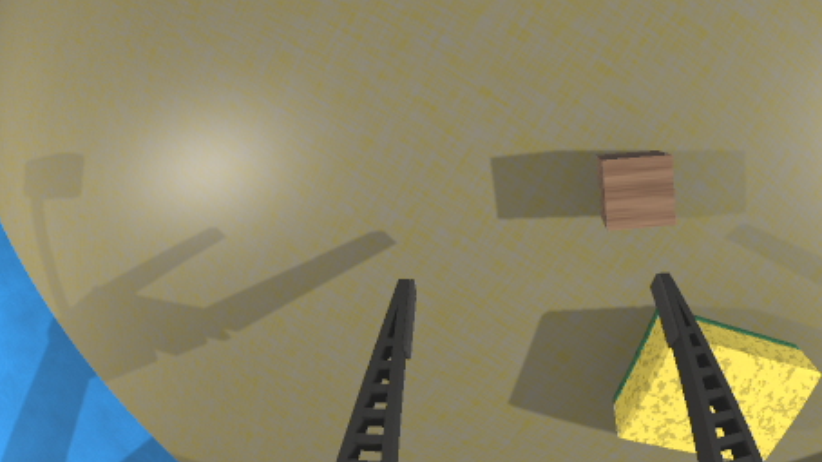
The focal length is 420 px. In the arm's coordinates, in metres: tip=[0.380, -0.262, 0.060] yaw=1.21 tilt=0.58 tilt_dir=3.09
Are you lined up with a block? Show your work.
Block: at (636, 189)
Going straight down, the gripper lands at: (546, 227)
Offset right in the image ~ 0.036 m
Offset up in the image ~ 0.023 m
Image right, in the arm's axes = (cos(yaw), sin(yaw)) = (cos(1.21), sin(1.21)) = (0.353, 0.936)
Image up, in the arm's axes = (-sin(yaw), cos(yaw)) = (-0.936, 0.353)
Move = offset right * image right + offset up * image up = 0.036 * (0.353, 0.936) + 0.023 * (-0.936, 0.353) = (-0.009, 0.042) m
Target = tip + move = (0.380, -0.262) + (-0.009, 0.042) = (0.371, -0.220) m
Distance to move = sqrt((-0.009)**2 + 0.042**2) = 0.043 m
Lined up (within 0.02 m)? 0.043 >= 0.02, so no
